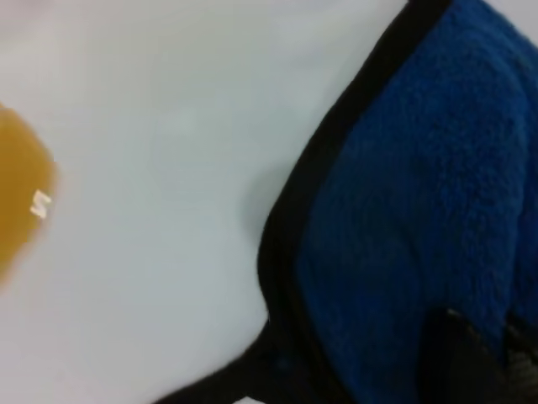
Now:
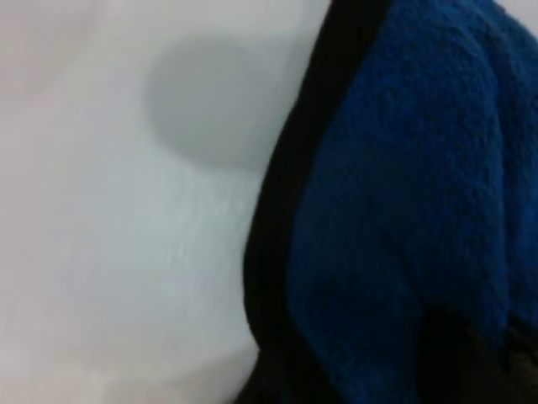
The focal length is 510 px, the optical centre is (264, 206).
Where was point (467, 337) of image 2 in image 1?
on the gripper
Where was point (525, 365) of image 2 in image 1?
on the gripper
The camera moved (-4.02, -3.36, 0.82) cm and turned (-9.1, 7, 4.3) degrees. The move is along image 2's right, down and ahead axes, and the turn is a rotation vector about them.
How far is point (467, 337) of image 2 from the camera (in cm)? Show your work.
Match in image 1: it moves with the camera, so can't triangulate
Estimated depth ≈ 10.7 cm
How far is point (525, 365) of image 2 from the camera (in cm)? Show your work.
Match in image 1: it moves with the camera, so can't triangulate
Estimated depth ≈ 10.7 cm
